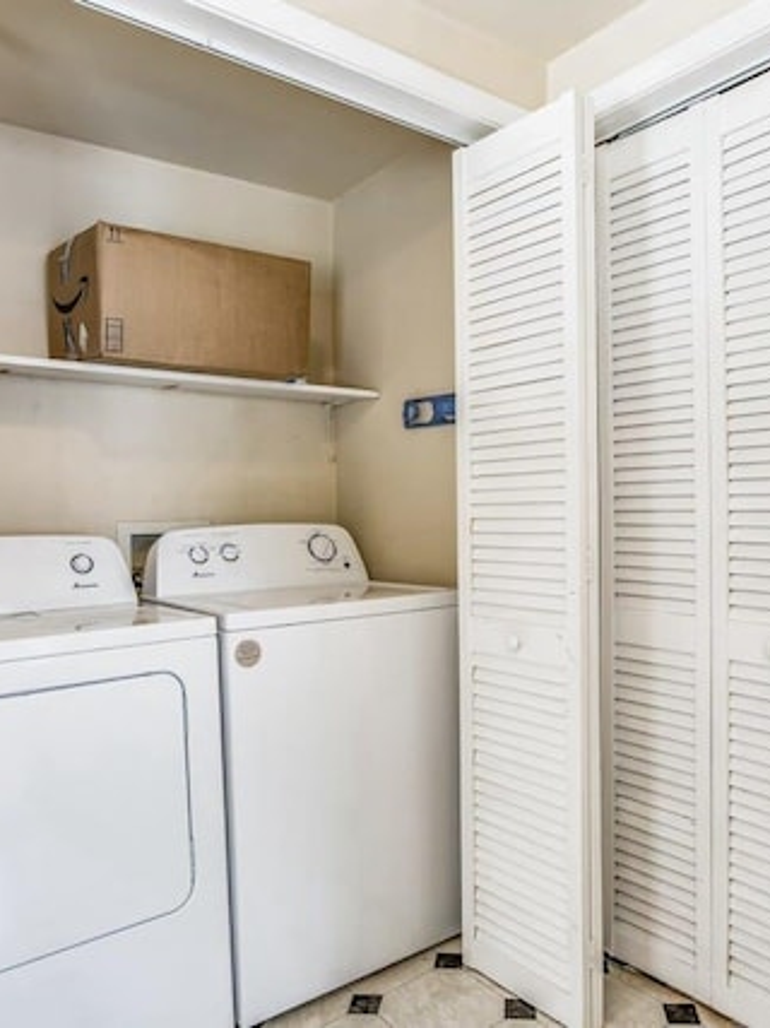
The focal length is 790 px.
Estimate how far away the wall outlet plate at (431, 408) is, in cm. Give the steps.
Endpoints: (401, 414), (455, 408)
Actual size: about 17.4 cm
Size in pixels = sqrt((455 - 401)^2 + (414 - 408)^2) = 54 px
Depth = focal length * actual size / size in pixels = 790 * 17.4 / 54 = 254.6 cm
